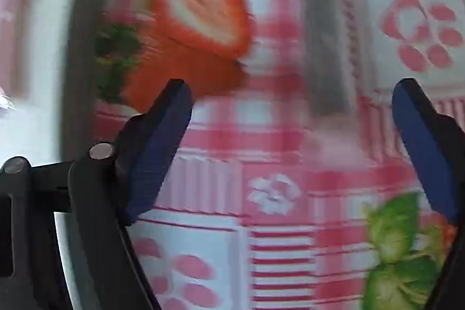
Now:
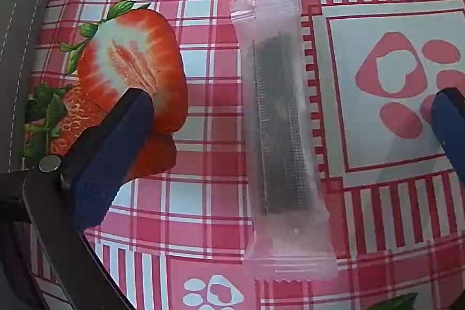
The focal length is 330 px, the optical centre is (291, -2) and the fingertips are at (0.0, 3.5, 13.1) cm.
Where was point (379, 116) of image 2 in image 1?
[397, 54]
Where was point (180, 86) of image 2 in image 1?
[244, 23]
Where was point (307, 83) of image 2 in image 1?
[345, 25]
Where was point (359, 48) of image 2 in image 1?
[382, 2]
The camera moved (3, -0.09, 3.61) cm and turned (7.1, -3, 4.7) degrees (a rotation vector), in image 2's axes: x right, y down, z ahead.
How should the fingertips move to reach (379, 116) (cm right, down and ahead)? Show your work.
In image 1: (397, 54)
Lens distortion: large, but it has little effect on this depth
With the camera's turn undone = (397, 54) rotated by (-7.1, 3, -4.7) degrees = (426, 89)
Shift in x = 426 − 379 = 47 px
Pixels from centre = 426 − 291 = 135 px
Depth = (focal length × move right − pixels from centre × move ahead) ÷ shift = (330 × 3 − 135 × 3.61) ÷ 47 = (990 − 487.35) ÷ 47 = 502.65 ÷ 47 = 10.7 cm
Right of the camera ≈ 3.1 cm
Down from the camera ≈ 4.1 cm
From the fingertips = (right, down, depth) − fingertips = (3.1, 4.1, 10.7) − (0.0, 3.5, 13.1) = (3.1, 0.6, -2.4) cm
Is that point where the fingertips would close? maybe
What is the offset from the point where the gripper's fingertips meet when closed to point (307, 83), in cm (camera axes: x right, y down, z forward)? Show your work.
In image 1: (345, 25)
Lens distortion: small
With the camera's turn undone = (345, 25) rotated by (-7.1, 3, -4.7) degrees = (368, 62)
Shift in x = 368 − 307 = 61 px
Pixels from centre = 368 − 291 = 77 px
Depth = (focal length × move right − pixels from centre × move ahead) ÷ shift = (330 × 3 − 77 × 3.61) ÷ 61 = (990 − 277.97) ÷ 61 = 712.03 ÷ 61 = 11.7 cm
Right of the camera = (x − centre x) × depth ÷ focal length = (307 − 291) × 11.7 ÷ 330 = 0.6 cm
Down from the camera = (y − centre y) × depth ÷ focal length = (83 − (-2)) × 11.7 ÷ 330 = 3.0 cm
From the fingertips = (right, down, depth) − fingertips = (0.6, 3.0, 11.7) − (0.0, 3.5, 13.1) = (0.6, -0.5, -1.4) cm
Is that point where the fingertips would close? yes
